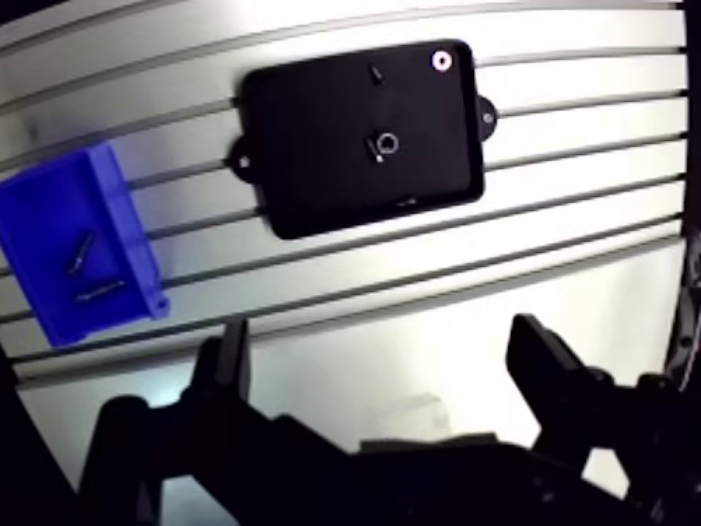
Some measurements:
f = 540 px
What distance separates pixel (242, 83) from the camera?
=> 16.0 in
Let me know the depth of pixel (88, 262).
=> 17.9 in
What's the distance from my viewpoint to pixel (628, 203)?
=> 21.6 in
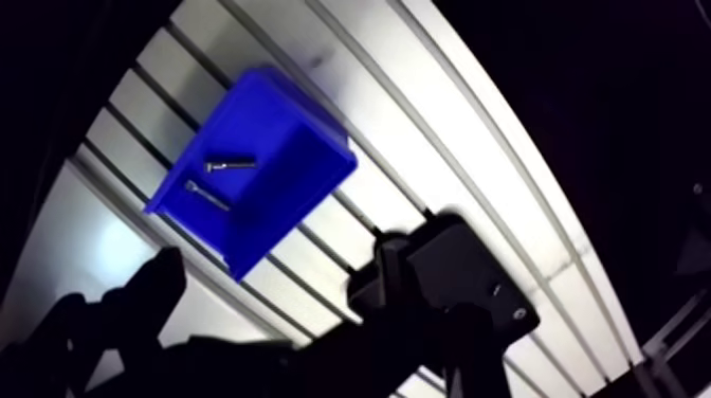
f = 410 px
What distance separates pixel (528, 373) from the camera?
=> 20.2 in
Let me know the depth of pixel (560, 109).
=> 42.5 in
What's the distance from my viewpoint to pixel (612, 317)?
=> 18.5 in
